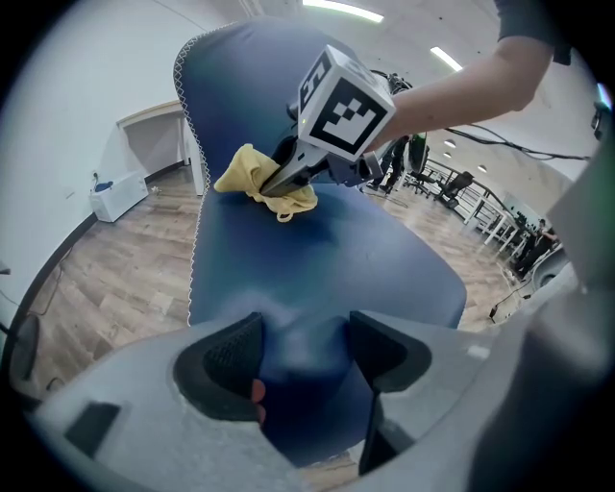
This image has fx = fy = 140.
How far back from the lens is pixel (303, 159) in m?
0.150 metres

For this image, is the chair seen at (316, 259) less than 0.4 metres away from the camera? Reply YES or NO.
YES

Along the viewing direction, how far away is pixel (295, 115) in m?
0.132 metres

quick check: pixel (284, 307) or pixel (277, 258) closer to cam?
Pixel (284, 307)

Pick the farther one: pixel (352, 206) or pixel (255, 276).
Pixel (352, 206)

